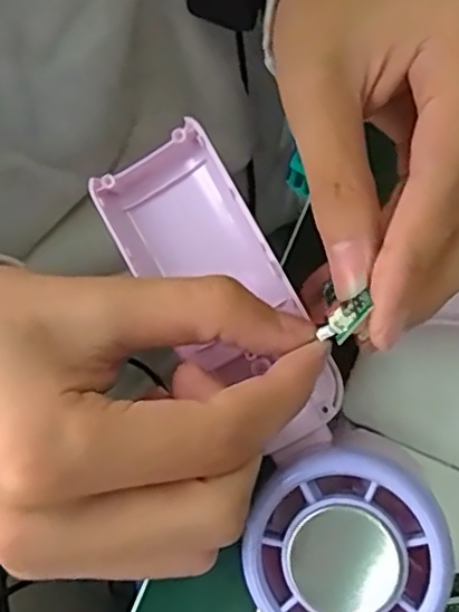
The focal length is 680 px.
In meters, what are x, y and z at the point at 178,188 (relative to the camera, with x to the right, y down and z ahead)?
(-0.017, -0.039, 0.226)

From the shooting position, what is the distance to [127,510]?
0.534 ft

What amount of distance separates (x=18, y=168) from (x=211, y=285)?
16.0 centimetres

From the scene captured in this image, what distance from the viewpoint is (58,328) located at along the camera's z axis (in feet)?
0.590

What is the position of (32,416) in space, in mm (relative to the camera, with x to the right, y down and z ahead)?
(-45, 25, 156)

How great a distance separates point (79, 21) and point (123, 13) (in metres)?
0.018

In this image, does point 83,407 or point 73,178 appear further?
point 73,178

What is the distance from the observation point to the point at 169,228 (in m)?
0.228

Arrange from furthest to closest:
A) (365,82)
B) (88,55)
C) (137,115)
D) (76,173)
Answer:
(137,115) > (76,173) > (88,55) > (365,82)

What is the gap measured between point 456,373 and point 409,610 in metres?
0.105

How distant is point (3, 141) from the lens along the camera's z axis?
0.968ft

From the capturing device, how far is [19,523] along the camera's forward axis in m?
0.159

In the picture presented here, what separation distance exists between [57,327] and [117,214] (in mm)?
65

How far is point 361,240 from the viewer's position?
0.198 metres

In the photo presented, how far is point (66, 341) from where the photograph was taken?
0.178m

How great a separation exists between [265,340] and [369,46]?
0.298 ft

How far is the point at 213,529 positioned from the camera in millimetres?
171

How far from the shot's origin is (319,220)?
0.209m

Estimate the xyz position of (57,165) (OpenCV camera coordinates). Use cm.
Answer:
(-8.1, -6.6, 31.9)

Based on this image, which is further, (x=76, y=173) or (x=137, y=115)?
(x=137, y=115)

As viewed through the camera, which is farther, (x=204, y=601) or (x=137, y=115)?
(x=137, y=115)

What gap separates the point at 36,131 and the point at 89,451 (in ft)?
0.621

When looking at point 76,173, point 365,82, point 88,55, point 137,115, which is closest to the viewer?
point 365,82
